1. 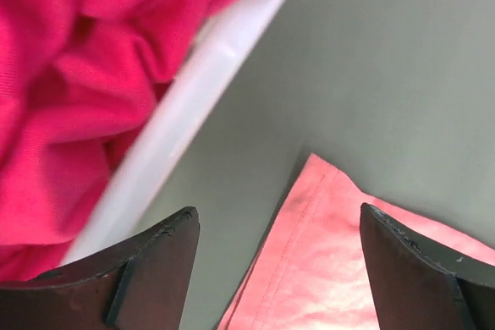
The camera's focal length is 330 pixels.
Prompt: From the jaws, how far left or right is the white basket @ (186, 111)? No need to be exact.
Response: left: 28 mm

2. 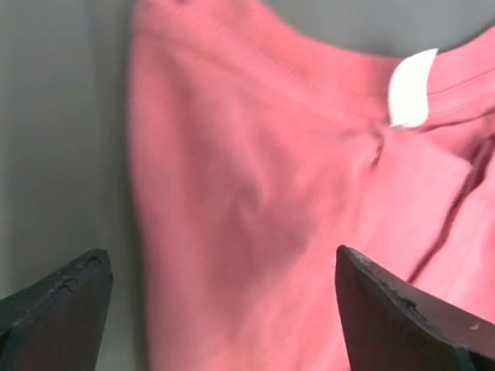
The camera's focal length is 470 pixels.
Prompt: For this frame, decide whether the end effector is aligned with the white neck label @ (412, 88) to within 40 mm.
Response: no

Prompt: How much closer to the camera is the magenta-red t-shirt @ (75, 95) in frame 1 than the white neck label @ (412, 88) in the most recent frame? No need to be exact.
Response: 107 mm

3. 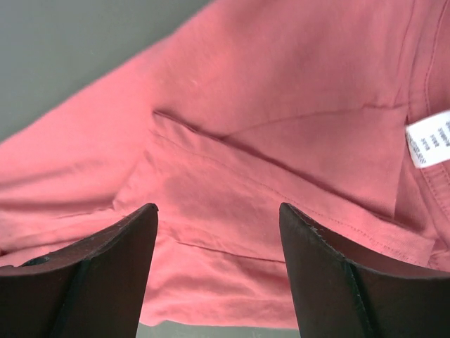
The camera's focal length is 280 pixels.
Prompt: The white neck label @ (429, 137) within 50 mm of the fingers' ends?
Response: no

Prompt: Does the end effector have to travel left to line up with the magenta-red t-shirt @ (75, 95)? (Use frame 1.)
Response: yes

